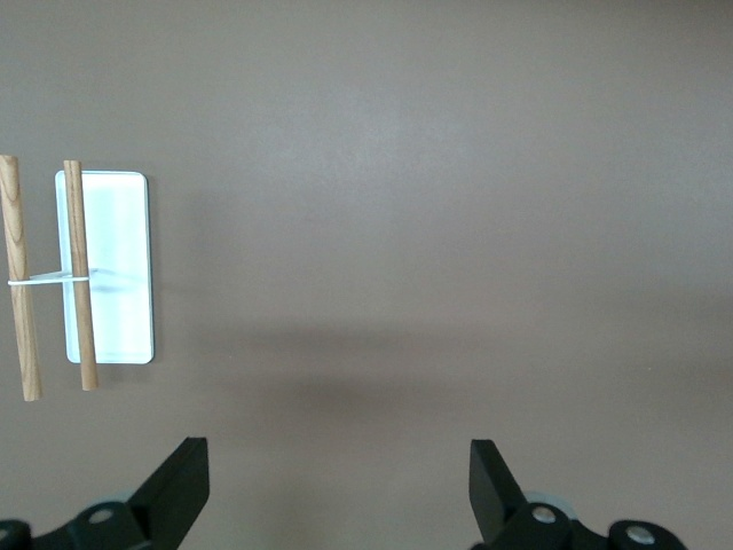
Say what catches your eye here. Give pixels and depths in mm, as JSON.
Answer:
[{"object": "rack", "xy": [80, 252], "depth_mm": 451}]

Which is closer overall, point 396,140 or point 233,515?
point 396,140

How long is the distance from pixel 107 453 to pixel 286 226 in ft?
1.27

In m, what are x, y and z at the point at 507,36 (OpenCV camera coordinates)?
(0.163, -0.289, 0.521)

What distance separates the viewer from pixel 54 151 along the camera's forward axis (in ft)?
1.74

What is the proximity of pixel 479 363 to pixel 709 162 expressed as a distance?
379 millimetres

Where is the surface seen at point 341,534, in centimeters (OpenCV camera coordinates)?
(-3.9, 34.9, 60.5)

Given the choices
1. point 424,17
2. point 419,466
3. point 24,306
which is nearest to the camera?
point 24,306

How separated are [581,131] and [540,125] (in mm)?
52

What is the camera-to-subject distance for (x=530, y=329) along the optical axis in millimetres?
571

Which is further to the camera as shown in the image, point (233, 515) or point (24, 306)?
point (233, 515)

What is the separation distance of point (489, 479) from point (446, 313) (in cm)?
44.7

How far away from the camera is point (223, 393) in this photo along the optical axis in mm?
575

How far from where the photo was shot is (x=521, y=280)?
56.2 centimetres

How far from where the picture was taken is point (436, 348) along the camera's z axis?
1.876 feet

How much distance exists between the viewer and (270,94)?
1.725 feet

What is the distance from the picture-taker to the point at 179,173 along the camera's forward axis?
1.759ft

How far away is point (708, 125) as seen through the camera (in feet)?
1.77
